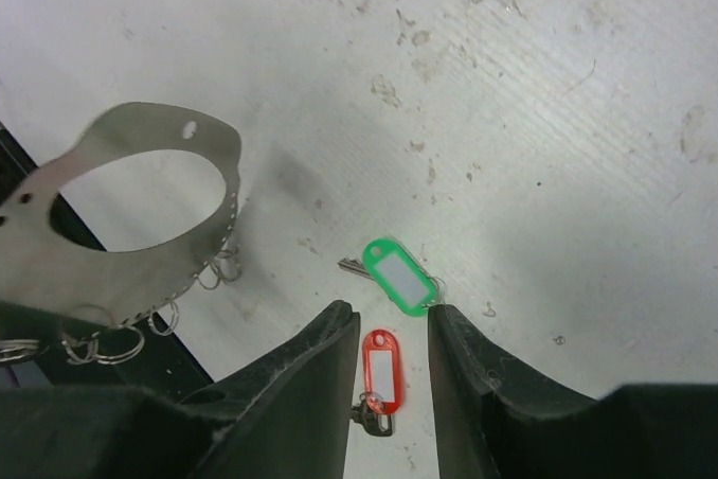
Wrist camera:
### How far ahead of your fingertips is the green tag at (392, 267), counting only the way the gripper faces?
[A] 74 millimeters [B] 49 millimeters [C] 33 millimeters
A

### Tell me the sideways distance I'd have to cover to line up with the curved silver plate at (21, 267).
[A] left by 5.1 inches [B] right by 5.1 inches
A

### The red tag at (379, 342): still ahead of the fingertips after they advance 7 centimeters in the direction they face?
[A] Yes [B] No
B

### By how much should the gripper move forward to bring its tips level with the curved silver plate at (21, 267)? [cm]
1.6 centimeters

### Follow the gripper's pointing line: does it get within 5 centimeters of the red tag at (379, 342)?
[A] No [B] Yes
A

